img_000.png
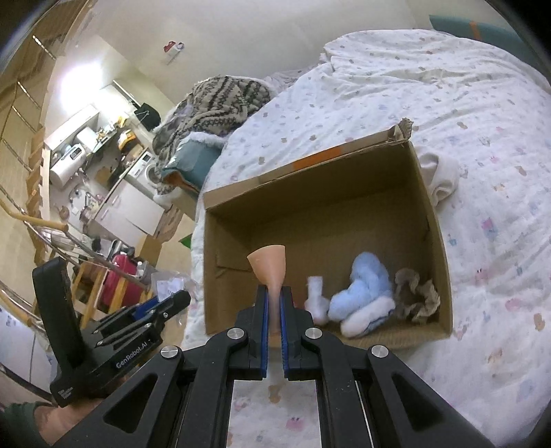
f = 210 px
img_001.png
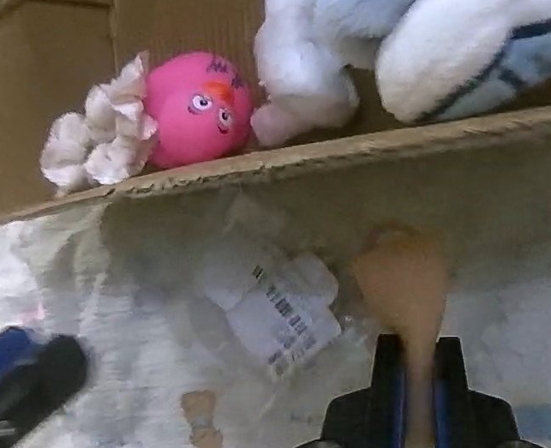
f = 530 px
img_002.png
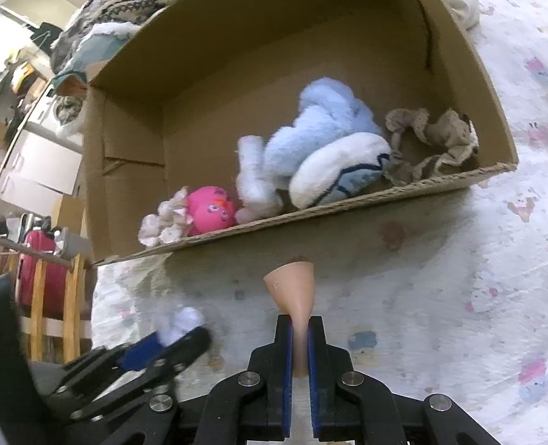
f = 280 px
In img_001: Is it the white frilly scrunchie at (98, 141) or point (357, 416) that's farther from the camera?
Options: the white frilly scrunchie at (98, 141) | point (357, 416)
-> the white frilly scrunchie at (98, 141)
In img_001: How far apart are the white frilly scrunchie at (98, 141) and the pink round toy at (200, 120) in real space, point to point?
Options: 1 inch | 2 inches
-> 2 inches
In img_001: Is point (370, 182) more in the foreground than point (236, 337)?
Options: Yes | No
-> Yes
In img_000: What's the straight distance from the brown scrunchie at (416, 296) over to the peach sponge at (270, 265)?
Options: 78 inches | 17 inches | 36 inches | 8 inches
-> 8 inches
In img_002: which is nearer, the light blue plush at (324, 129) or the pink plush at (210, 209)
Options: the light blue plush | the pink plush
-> the light blue plush
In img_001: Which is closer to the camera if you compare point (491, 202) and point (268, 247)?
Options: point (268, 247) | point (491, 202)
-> point (491, 202)
